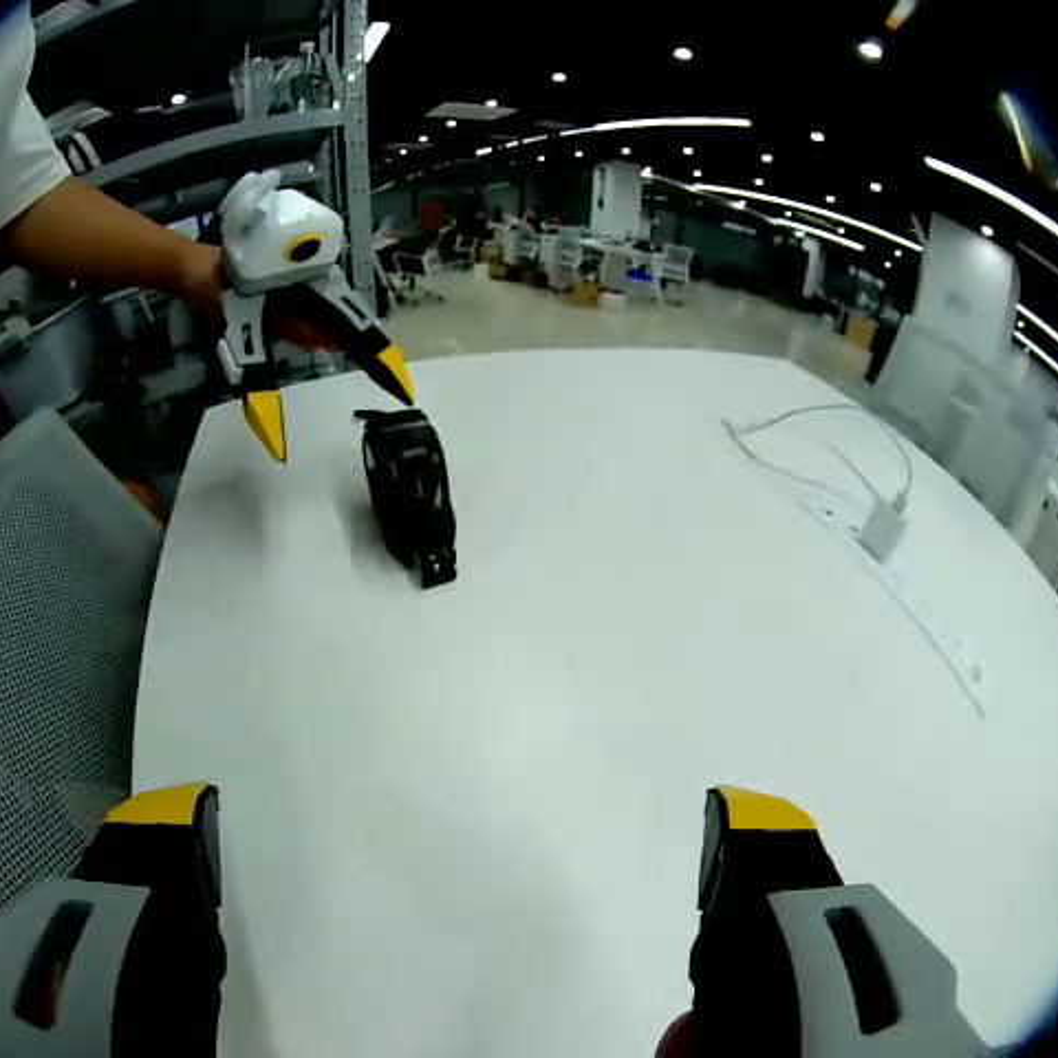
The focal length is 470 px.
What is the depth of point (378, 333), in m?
0.304
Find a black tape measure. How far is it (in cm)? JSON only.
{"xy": [404, 463], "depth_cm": 27.3}
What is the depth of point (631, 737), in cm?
21.7
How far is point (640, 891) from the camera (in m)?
0.159
